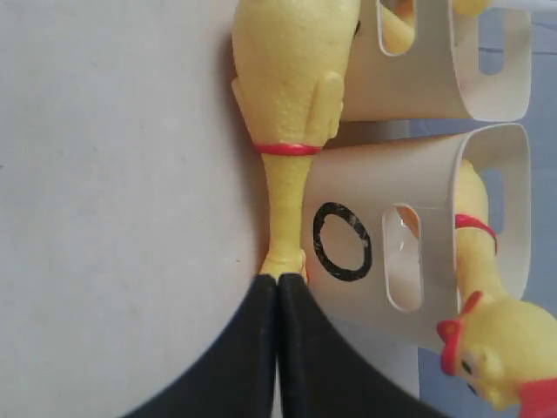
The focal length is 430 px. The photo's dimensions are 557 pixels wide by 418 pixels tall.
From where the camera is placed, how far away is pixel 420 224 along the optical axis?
0.299m

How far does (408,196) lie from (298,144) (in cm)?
8.7

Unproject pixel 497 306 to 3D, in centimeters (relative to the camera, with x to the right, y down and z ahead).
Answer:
(10.8, 5.6, 21.2)

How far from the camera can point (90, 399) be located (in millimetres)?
244

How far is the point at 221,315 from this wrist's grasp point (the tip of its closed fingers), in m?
0.214

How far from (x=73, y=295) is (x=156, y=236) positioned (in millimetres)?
59

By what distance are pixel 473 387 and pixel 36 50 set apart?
267 mm

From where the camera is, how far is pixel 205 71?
0.306 m

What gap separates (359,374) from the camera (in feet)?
0.232

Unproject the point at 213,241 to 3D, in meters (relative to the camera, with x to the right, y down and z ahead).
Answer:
(-0.046, 0.037, 0.314)

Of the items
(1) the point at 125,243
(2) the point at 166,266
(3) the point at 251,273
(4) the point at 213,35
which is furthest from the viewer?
(3) the point at 251,273

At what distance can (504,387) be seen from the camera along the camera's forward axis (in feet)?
0.596

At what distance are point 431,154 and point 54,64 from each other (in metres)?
0.244

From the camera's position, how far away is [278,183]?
1.042 ft

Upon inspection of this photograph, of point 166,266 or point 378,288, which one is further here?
point 378,288

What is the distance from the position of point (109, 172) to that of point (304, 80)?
136 mm

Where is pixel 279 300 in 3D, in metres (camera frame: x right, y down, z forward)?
(0.001, 0.025, 0.099)

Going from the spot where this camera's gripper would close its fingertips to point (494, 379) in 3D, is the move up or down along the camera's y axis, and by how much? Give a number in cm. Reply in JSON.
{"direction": "down", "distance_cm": 4.8}

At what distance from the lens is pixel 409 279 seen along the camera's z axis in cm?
33.1

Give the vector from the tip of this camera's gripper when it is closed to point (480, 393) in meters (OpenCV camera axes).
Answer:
(0.091, 0.058, 0.072)

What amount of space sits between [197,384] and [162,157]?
22.6 centimetres

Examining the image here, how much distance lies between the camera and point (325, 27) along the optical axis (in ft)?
0.911

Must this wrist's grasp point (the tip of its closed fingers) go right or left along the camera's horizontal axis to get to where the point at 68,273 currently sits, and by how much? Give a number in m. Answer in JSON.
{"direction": "left", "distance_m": 0.112}

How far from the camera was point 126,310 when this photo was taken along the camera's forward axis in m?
0.261

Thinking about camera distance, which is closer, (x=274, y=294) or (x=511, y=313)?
(x=274, y=294)

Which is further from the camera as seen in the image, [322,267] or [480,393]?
[322,267]

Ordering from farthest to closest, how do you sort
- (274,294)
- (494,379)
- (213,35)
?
1. (213,35)
2. (494,379)
3. (274,294)
